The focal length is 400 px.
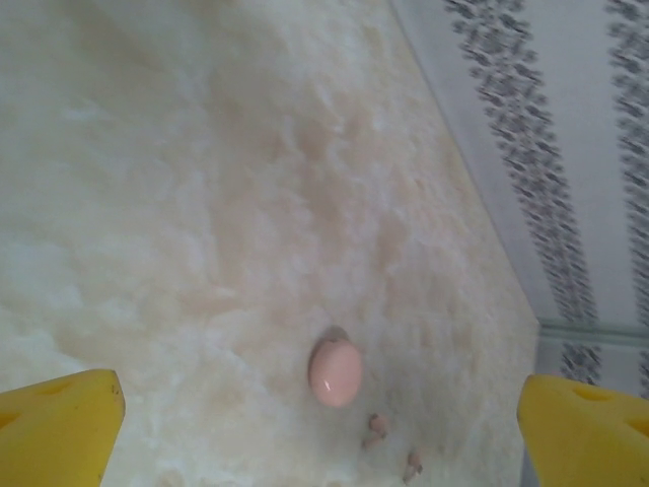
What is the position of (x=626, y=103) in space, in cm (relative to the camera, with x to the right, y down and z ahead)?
(34.2, -15.9, 43.8)

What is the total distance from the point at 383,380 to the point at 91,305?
0.894 ft

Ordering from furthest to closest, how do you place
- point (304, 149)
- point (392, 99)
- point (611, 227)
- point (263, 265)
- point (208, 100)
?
1. point (611, 227)
2. point (392, 99)
3. point (304, 149)
4. point (263, 265)
5. point (208, 100)

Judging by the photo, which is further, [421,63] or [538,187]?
[538,187]

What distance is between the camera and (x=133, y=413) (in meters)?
0.197

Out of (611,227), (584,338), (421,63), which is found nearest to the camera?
(421,63)

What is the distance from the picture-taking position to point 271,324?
269mm

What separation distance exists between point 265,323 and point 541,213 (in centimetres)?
53.7

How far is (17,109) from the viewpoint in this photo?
164 mm

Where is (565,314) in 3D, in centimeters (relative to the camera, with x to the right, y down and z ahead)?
(53.1, 14.4, 84.7)

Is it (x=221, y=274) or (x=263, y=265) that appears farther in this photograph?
(x=263, y=265)

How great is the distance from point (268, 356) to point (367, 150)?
0.665ft

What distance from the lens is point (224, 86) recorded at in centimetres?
24.4

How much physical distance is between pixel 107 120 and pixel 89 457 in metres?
0.161

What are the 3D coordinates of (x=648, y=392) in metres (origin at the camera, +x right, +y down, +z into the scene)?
(0.627, 0.275, 0.749)

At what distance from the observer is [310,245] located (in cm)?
30.2

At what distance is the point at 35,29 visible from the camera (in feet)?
0.557

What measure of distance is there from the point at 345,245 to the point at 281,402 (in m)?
0.133

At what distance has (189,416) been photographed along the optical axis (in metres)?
0.221

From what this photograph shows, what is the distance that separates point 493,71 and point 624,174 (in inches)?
9.03

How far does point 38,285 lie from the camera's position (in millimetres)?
168

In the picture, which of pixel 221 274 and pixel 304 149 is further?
pixel 304 149

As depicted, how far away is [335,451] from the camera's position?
0.317m
